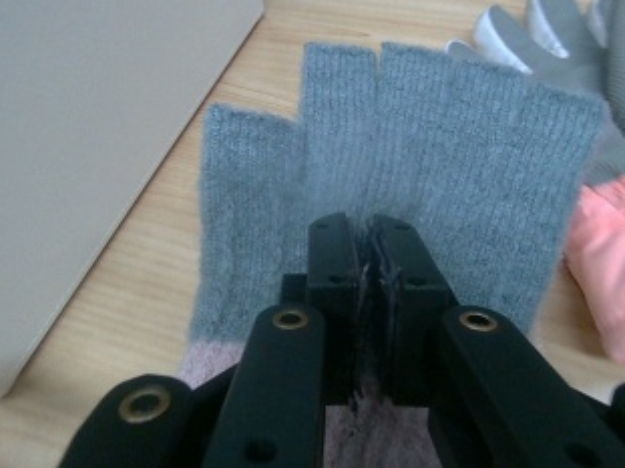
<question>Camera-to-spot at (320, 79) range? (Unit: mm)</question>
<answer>It's roughly 125 mm from the lens.</answer>
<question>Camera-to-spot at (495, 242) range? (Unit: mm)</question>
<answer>It's roughly 114 mm from the lens.</answer>
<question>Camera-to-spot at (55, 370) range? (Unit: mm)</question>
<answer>It's roughly 182 mm from the lens.</answer>
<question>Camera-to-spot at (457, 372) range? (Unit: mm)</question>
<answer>It's roughly 62 mm from the lens.</answer>
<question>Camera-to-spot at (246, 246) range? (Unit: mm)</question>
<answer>It's roughly 117 mm from the lens.</answer>
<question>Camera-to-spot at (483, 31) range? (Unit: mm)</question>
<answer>It's roughly 247 mm from the lens.</answer>
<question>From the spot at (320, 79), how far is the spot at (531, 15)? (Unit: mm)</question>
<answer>They're about 194 mm apart.</answer>
